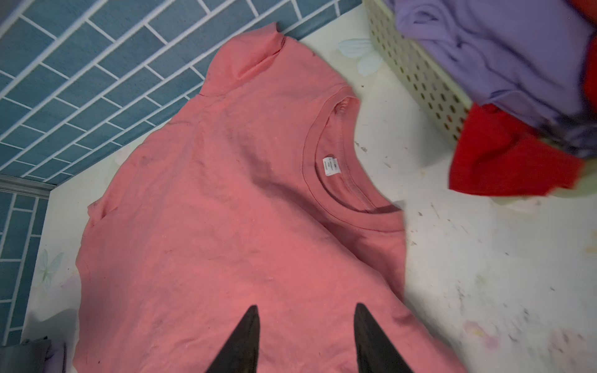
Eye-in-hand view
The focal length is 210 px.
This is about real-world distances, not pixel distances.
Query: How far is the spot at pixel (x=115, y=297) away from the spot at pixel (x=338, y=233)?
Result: 43.8 centimeters
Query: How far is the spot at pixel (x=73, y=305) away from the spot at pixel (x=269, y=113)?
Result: 55.2 centimeters
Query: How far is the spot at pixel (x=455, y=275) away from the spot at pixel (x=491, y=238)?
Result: 4.9 centimeters
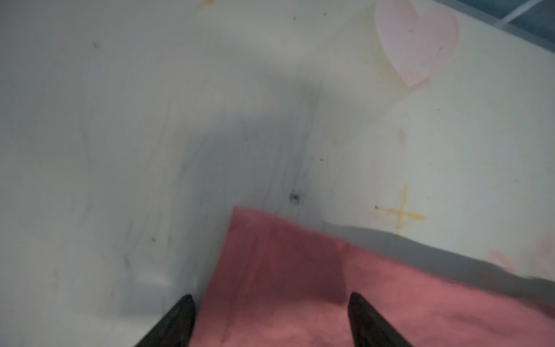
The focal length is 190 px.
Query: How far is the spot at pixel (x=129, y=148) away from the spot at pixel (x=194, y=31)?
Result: 6.6 centimeters
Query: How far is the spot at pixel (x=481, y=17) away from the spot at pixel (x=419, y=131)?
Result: 8.1 centimeters
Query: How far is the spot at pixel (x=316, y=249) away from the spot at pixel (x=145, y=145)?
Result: 10.1 centimeters
